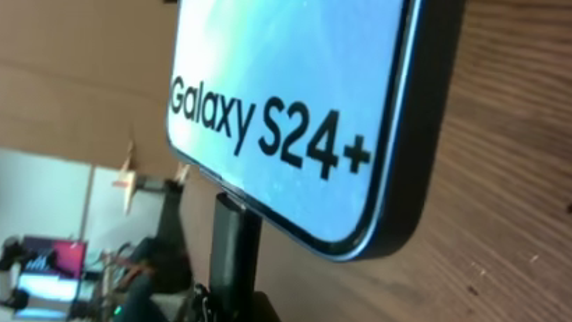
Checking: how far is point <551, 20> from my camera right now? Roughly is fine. Roughly 181 mm.
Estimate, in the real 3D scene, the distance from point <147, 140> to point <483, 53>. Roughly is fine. approx 691 mm
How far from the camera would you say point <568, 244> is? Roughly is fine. It's roughly 162 mm from the lens.
